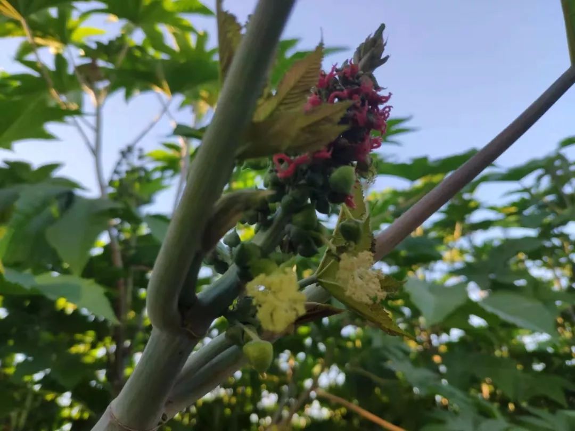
From the image, the width of the pink flower cluster seen at <356, 117> is estimated at 1.3 inches.
Depth-wise, of the serrated leaf seen at <332, 268> and the young reddish leaf seen at <294, 130>, the nearer is the young reddish leaf.
The direct distance between the serrated leaf seen at <332, 268> and the pink flower cluster seen at <356, 117> works out to 2.4 inches.
